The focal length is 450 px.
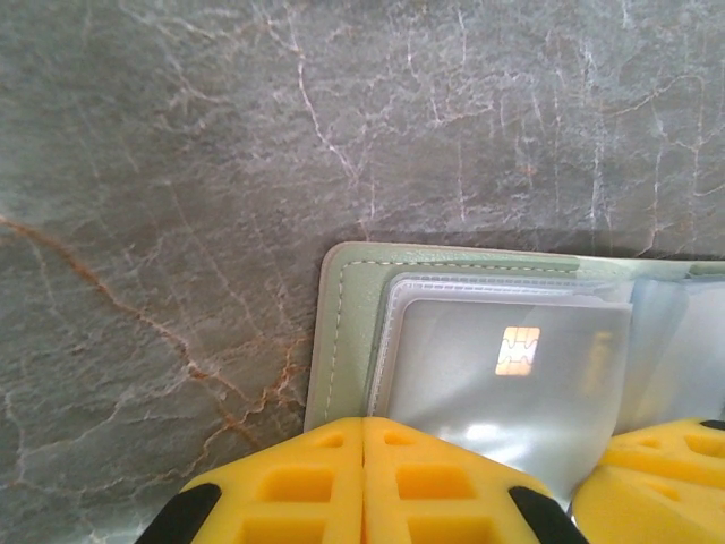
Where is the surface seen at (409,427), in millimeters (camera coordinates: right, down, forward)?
(10, 29, 84)

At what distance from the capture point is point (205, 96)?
6.5 centimetres

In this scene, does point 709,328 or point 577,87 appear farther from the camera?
point 709,328

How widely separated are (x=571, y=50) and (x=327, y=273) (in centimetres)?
6.6

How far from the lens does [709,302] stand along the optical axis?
117mm

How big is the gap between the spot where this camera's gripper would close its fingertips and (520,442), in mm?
36

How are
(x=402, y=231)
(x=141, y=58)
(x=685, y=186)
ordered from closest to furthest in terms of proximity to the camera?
1. (x=141, y=58)
2. (x=402, y=231)
3. (x=685, y=186)

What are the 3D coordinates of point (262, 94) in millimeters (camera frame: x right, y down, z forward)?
(-15, -27, 68)

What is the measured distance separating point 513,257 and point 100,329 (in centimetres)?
7.9

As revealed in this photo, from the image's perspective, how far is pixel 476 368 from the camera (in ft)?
0.307

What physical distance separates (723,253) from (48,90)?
0.553ft

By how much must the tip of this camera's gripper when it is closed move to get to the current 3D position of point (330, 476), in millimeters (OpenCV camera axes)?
(-5, -3, -25)

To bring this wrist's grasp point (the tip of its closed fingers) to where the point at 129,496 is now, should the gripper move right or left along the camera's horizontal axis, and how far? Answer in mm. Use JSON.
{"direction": "left", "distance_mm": 43}

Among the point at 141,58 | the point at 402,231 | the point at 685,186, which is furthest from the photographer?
the point at 685,186

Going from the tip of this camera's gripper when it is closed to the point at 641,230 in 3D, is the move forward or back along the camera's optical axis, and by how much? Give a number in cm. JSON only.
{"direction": "forward", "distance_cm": 2.1}

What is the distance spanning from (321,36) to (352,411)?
0.225 ft

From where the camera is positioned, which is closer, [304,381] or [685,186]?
[304,381]

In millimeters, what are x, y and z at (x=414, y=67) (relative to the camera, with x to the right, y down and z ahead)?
(10, -35, 76)

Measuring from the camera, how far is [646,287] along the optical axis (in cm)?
10.9

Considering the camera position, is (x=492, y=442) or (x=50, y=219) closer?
(x=50, y=219)

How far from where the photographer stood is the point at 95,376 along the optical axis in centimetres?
7.2

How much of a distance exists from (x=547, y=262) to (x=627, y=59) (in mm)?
46

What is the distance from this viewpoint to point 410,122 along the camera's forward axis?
79 mm

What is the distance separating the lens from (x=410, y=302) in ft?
0.286

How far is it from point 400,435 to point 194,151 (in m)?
0.060

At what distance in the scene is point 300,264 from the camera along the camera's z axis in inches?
3.13

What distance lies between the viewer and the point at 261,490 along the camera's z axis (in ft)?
0.219
